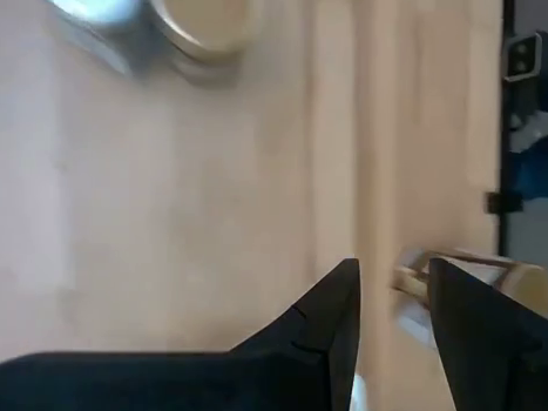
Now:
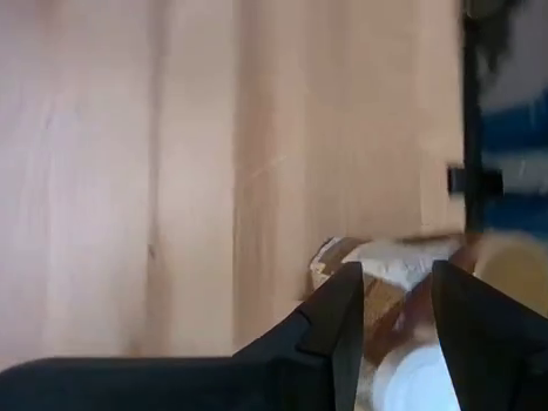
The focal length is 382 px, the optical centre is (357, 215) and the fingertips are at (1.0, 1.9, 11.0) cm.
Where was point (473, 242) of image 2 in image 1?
[506, 271]
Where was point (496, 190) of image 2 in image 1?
[518, 209]
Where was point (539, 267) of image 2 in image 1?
[542, 283]
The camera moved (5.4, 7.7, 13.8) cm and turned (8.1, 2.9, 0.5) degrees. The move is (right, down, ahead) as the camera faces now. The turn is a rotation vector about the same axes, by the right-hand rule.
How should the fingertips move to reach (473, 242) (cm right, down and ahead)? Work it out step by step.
Match in image 1: (506, 271)
Lens distortion: small
With the camera's turn undone = (506, 271) rotated by (-8.1, -2.9, -0.5) degrees = (489, 325)
Disparity in y = 325 - 242 = 83 px
Pixels from centre = 325 - 215 = 110 px
Depth = (focal length * move down - pixels from centre * move ahead) / disparity = (382 * 7.7 - 110 * 13.8) / 83 = (2941.4 - 1518) / 83 = 1423.4 / 83 = 17.1 cm
Right of the camera = (x - centre x) * depth / focal length = (473 - 357) * 17.1 / 382 = 5.2 cm
Down from the camera = (y - centre y) * depth / focal length = (242 - 215) * 17.1 / 382 = 1.2 cm
From the fingertips = (right, down, depth) - fingertips = (5.2, 1.2, 17.1) - (1.0, 1.9, 11.0) = (4.2, -0.7, 6.1) cm
Would the fingertips close on that exact spot? no
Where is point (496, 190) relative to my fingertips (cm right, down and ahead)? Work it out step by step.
Match in image 1: (518, 209)
Lens distortion: small
With the camera's turn undone = (518, 209) rotated by (-8.1, -2.9, -0.5) degrees = (497, 262)
Disparity in y = 262 - 190 = 72 px
Pixels from centre = 262 - 215 = 47 px
Depth = (focal length * move down - pixels from centre * move ahead) / disparity = (382 * 7.7 - 47 * 13.8) / 72 = (2941.4 - 648.6) / 72 = 2292.8 / 72 = 31.8 cm
Right of the camera ≈ 11.7 cm
Down from the camera ≈ -2.0 cm
From the fingertips = (right, down, depth) - fingertips = (11.7, -2.0, 31.8) - (1.0, 1.9, 11.0) = (10.7, -3.9, 20.8) cm
Would the fingertips close on that exact spot? no
